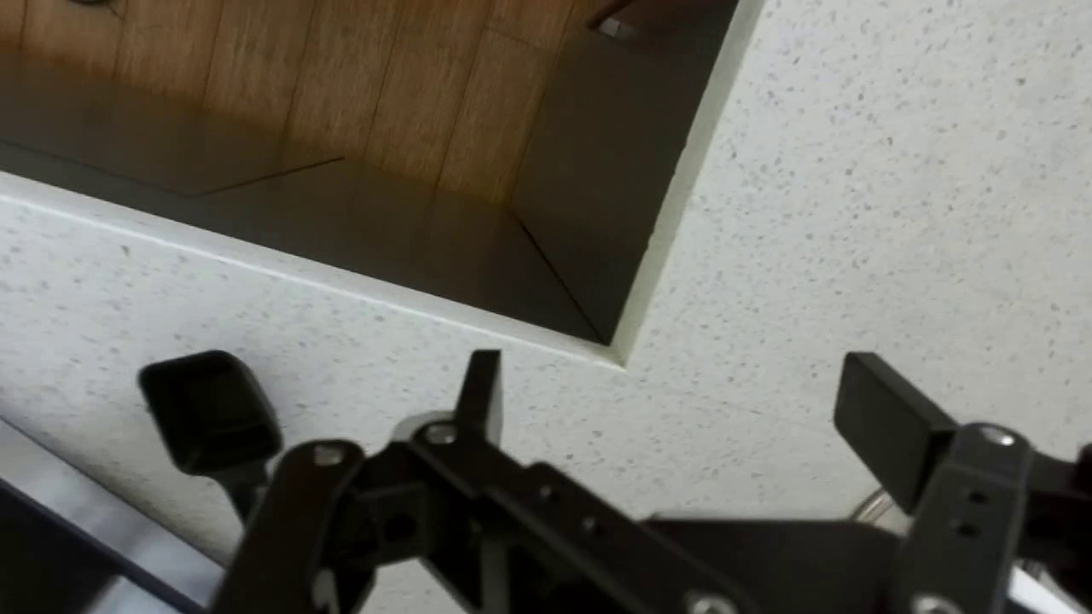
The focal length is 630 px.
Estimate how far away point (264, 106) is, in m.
1.09
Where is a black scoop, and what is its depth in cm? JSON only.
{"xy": [209, 413], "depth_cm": 27.2}
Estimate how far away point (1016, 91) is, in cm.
29.2
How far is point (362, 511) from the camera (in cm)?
10.3
